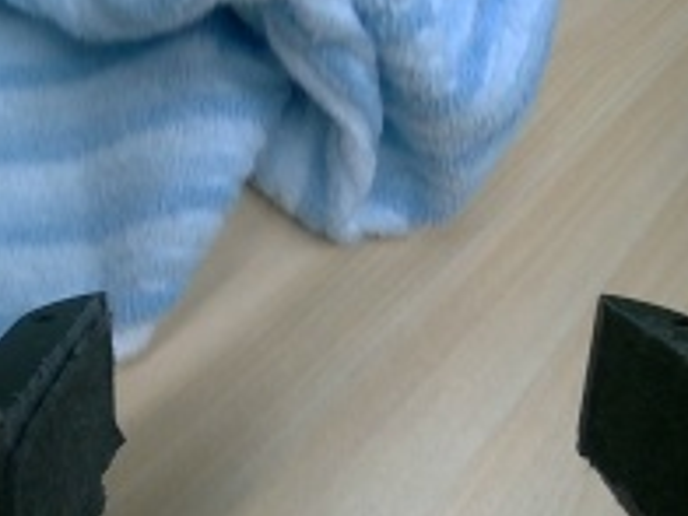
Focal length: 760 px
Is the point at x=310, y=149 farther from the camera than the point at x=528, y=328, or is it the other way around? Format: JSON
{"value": "point at x=528, y=328"}
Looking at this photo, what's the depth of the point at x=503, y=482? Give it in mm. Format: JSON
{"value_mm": 175}
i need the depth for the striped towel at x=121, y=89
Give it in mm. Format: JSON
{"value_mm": 156}
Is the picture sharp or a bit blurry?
A bit blurry and soft.
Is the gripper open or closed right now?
It's open.
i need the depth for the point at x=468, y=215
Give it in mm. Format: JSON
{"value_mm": 204}
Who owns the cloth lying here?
The photo can't show who owns it.
